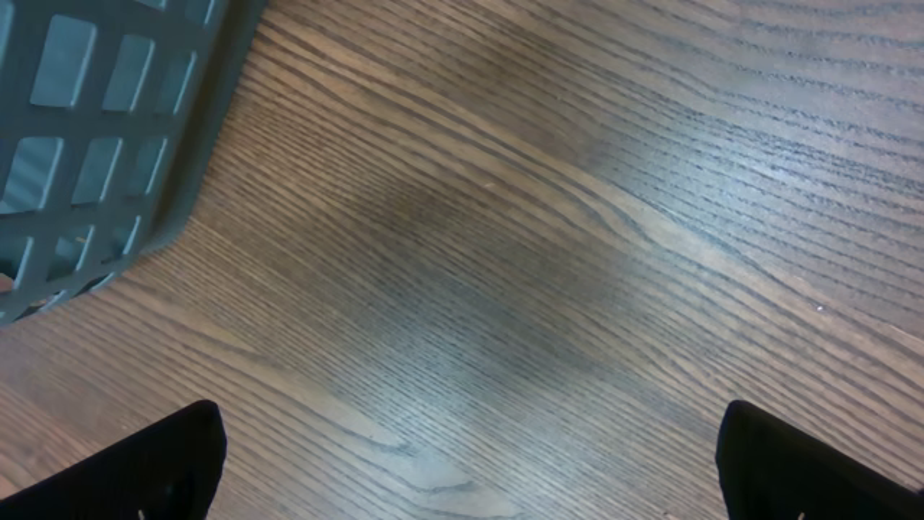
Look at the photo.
By how much, and which way, is the grey basket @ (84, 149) off to the side of the gripper? A rough figure will do. Reply in plain English. The arm's lateral step to align the jaws with the grey basket is 13cm to the left.
Give me the depth of the grey basket. A rough figure will do. Reply in plain English. The grey basket sits 16cm from the camera.
For pointing straight at the grey basket, is the needed shift up or down in the camera frame? Reply in plain English. For the fingers to point right at the grey basket, the wrist-cam view says move up.
